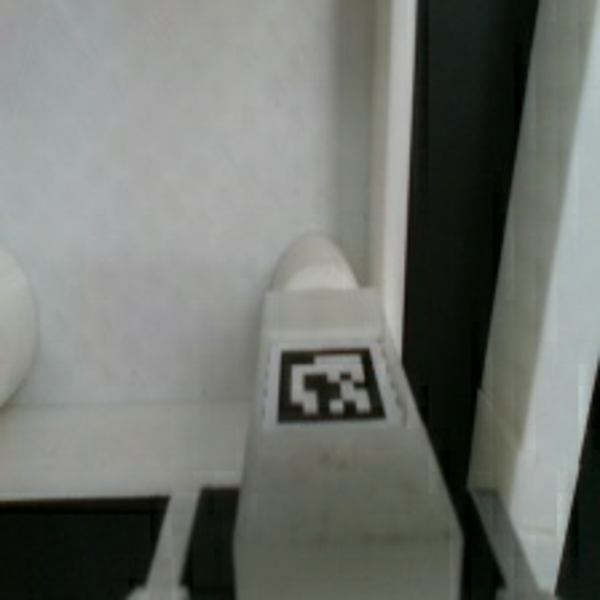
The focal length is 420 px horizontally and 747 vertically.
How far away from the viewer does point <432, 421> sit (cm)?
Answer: Around 16.5cm.
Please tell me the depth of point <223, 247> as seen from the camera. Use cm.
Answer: Around 15.1cm.
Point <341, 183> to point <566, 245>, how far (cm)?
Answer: Around 7.0cm.
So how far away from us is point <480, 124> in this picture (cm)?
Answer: Around 14.9cm.
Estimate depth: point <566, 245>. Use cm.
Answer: Around 12.6cm.
